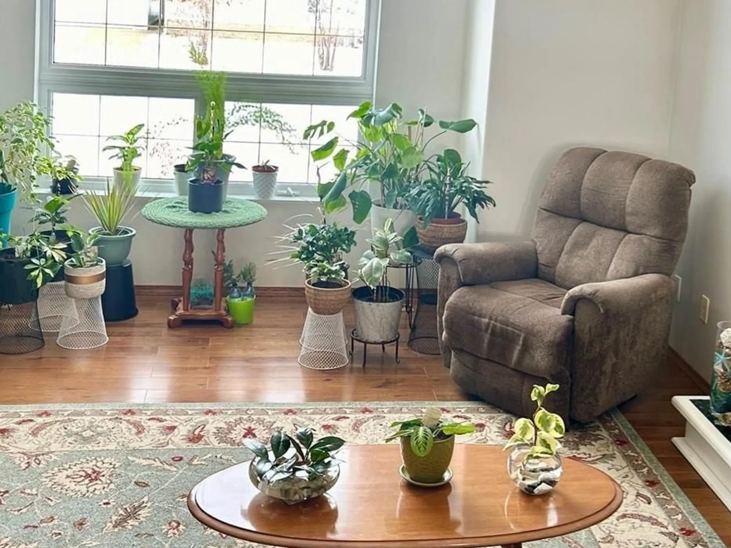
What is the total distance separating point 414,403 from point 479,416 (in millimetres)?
271

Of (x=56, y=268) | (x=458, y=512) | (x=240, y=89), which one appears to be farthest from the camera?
(x=240, y=89)

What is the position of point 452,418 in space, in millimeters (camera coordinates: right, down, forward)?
(292, 490, 4183)

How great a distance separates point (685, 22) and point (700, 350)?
4.99 feet

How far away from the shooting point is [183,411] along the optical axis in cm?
469

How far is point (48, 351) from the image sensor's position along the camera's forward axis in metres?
5.35

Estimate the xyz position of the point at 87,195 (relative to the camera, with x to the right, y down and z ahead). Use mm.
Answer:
(-1340, -380, 5826)

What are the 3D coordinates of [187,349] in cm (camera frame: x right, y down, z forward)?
(-80, 34, 550)

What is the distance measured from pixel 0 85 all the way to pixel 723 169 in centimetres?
346

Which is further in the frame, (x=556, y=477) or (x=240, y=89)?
(x=240, y=89)

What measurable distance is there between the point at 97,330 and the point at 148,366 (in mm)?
437

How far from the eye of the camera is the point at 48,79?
20.2 feet

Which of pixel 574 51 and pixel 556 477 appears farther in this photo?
pixel 574 51

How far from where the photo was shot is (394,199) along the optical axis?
5.88 meters

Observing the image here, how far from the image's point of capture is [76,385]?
4937 millimetres

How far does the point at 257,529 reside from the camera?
9.27 ft

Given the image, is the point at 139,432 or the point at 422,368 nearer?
the point at 139,432

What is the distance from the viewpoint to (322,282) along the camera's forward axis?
5.36 m

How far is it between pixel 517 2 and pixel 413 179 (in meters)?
0.96

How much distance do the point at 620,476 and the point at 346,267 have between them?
5.34ft

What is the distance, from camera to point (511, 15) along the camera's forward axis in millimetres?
5767

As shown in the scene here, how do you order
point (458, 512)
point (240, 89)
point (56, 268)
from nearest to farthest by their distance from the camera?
point (458, 512) < point (56, 268) < point (240, 89)

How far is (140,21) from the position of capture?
6.22m
